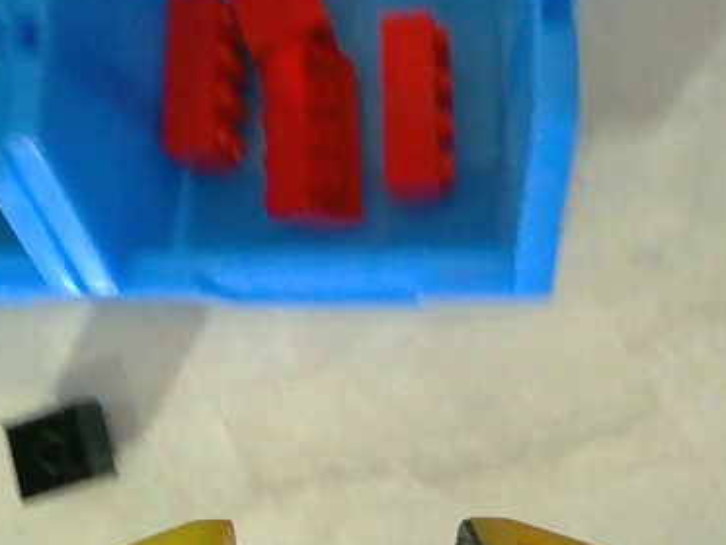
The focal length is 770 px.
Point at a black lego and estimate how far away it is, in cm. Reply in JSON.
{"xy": [59, 450], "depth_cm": 28.7}
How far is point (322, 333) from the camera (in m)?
0.299
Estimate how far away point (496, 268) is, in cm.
23.5
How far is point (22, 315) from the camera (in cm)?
32.0
